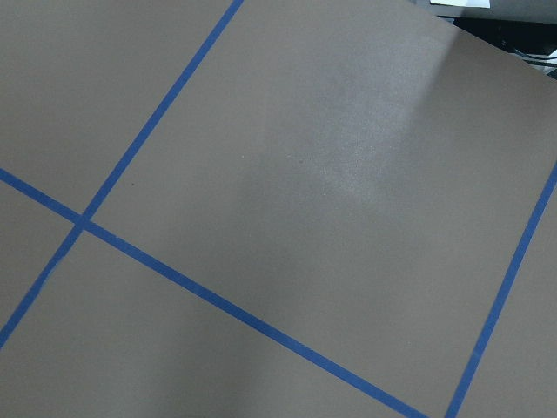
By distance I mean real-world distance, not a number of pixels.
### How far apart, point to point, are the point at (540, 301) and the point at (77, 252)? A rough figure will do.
~467 mm.

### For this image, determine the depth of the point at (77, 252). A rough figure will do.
~393 mm.

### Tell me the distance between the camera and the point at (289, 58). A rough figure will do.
~449 mm.

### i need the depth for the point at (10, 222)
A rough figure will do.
~395 mm.

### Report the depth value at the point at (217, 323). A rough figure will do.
~387 mm.

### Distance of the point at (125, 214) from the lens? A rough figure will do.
~403 mm.

